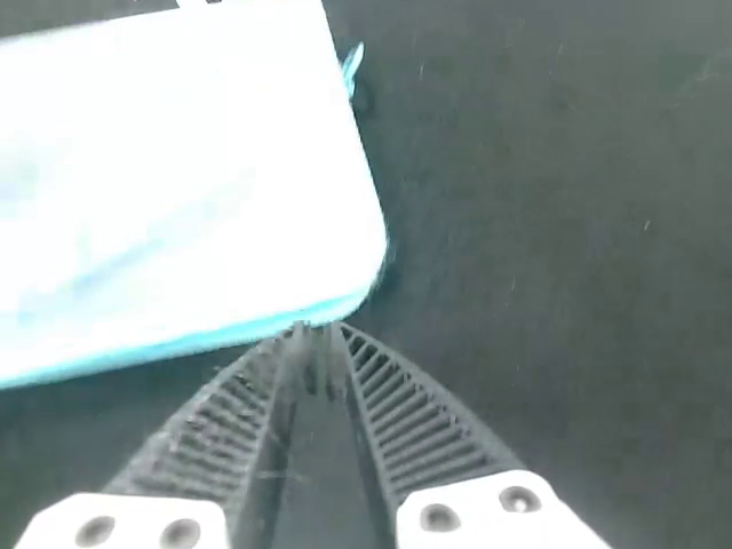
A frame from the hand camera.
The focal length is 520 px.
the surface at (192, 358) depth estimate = 18.7 centimetres.
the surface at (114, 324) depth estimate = 18.4 centimetres.
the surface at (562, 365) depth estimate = 20.0 centimetres.
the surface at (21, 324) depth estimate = 18.2 centimetres.
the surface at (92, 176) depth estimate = 20.6 centimetres.
